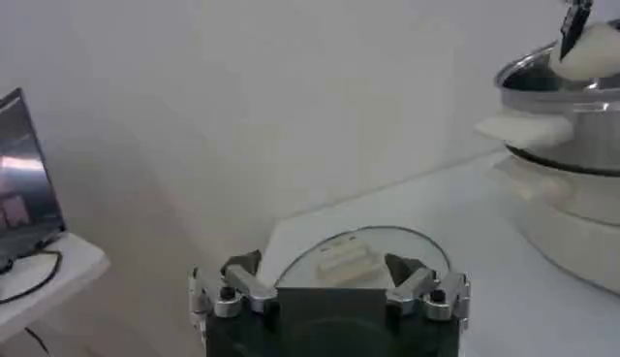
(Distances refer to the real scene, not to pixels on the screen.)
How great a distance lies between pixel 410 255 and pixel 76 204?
0.801 meters

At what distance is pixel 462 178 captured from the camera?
0.633m

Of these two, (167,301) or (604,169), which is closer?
(604,169)

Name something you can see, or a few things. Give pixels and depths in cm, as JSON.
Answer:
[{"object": "cover", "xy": [358, 257], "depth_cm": 48.4}]

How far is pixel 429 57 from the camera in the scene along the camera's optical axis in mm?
619

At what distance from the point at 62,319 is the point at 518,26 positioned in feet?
4.565

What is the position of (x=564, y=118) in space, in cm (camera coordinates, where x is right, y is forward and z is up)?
(21.5, 26.5, 5.0)

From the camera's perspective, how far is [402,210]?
62.4 cm

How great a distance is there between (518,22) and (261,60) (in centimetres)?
49.0

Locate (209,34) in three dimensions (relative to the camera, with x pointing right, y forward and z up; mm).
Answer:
(-193, 624, 282)

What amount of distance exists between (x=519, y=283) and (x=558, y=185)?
145 mm

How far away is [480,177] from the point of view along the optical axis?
0.615 meters

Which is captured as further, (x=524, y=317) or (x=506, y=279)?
(x=506, y=279)

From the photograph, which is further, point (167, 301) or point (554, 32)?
point (167, 301)

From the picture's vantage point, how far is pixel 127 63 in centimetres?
65.4

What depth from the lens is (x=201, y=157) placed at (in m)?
0.729

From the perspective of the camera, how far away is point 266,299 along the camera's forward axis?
121mm

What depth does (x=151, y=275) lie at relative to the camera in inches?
34.45
